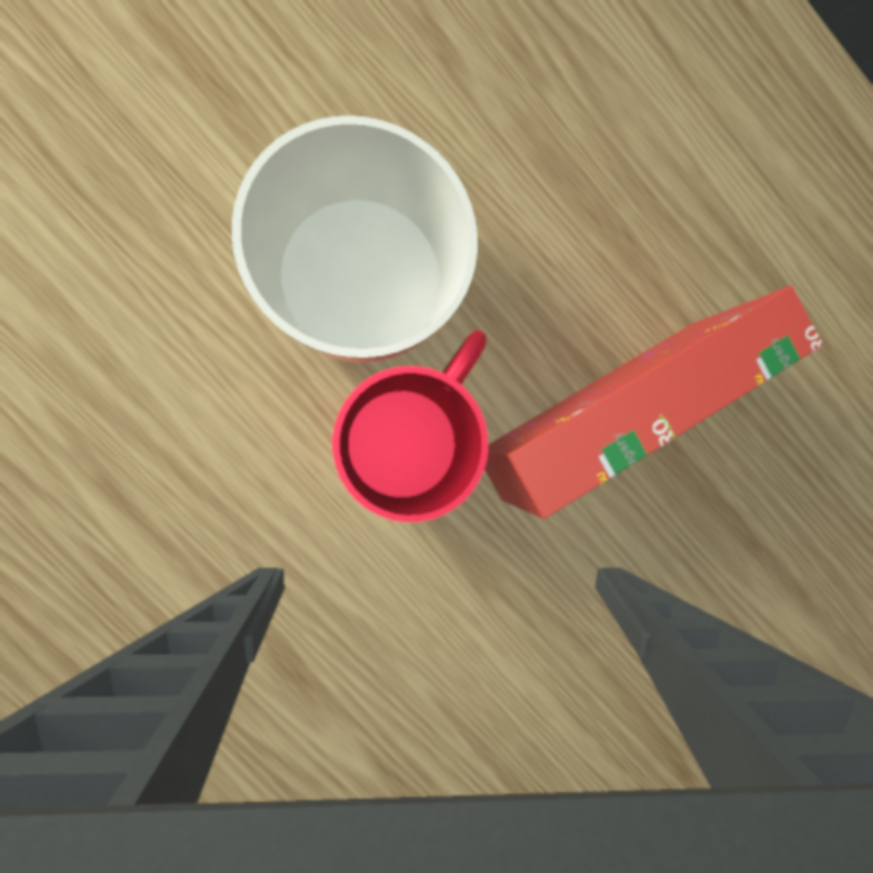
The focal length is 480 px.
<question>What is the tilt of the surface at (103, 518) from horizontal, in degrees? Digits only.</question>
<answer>0</answer>
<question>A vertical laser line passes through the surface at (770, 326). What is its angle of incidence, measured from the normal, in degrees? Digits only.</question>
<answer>0</answer>
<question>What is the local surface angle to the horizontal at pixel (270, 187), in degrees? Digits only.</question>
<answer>85</answer>
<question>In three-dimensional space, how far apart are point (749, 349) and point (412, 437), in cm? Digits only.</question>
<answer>18.7</answer>
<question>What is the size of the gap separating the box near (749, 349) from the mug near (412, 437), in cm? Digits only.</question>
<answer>1.1</answer>
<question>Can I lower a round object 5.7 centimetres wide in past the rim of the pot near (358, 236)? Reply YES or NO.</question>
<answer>YES.</answer>
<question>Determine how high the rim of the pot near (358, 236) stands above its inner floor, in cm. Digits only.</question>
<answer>5.8</answer>
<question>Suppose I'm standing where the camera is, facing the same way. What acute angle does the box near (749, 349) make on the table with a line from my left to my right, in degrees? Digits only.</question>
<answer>30</answer>
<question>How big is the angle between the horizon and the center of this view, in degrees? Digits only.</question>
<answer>83</answer>
